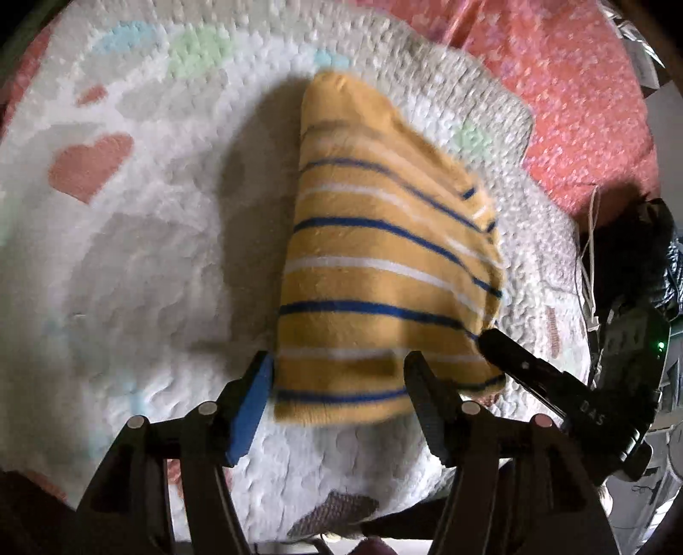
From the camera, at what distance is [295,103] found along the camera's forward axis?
0.23 metres

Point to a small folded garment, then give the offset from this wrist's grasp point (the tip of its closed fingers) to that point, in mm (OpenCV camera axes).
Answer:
(384, 273), offset (23, -41, 2)

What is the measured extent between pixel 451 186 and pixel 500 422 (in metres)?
0.20

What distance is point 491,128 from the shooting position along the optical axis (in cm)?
33.2

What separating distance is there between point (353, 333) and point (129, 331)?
128 millimetres

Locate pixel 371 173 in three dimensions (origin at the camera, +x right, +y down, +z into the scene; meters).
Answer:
(0.019, -0.068, 0.149)

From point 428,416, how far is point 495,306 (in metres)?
0.16

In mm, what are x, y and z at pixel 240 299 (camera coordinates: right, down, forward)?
(-60, 8, 150)

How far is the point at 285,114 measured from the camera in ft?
0.72

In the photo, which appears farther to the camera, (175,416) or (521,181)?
(521,181)

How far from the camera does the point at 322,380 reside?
11.7 cm

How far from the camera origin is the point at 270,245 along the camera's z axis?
170 mm

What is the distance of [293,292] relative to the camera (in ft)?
0.43

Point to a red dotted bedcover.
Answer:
[576,94]

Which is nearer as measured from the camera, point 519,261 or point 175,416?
point 175,416

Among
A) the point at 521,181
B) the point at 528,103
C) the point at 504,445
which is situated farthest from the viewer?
the point at 521,181

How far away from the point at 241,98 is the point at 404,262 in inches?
9.35

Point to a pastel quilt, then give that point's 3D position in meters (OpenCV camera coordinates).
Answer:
(128,256), at (-0.134, -0.019, 0.126)

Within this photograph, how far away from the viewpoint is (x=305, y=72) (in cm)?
23.7

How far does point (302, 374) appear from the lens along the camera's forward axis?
4.68 inches
